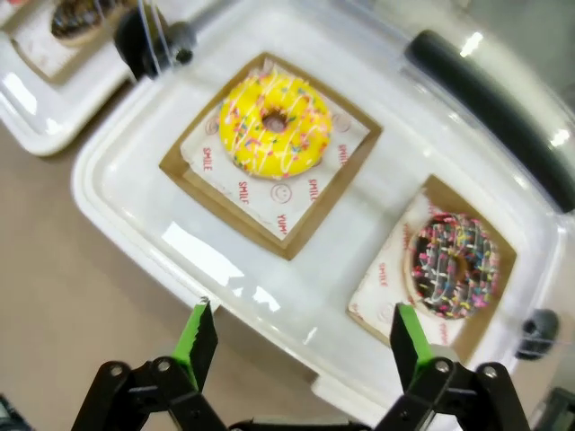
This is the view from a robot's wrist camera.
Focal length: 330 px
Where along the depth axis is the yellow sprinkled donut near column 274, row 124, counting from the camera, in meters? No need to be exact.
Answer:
0.26 meters.
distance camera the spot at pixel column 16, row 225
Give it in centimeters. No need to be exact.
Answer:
25 centimeters.
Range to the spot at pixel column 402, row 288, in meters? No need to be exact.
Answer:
0.27 meters.
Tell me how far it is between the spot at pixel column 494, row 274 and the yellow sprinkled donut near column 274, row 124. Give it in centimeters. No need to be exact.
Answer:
24 centimeters.
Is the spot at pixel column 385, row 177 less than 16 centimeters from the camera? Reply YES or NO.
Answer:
NO.
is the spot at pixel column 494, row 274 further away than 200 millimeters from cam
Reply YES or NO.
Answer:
YES.
